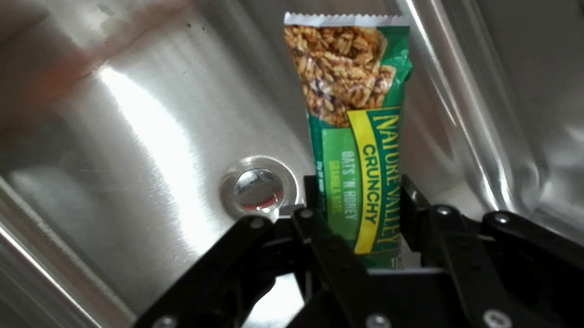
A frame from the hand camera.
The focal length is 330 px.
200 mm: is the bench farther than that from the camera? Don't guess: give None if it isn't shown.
None
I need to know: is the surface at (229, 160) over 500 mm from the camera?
nope
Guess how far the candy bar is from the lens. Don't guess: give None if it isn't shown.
The z-distance from the camera to the candy bar is 139 mm.
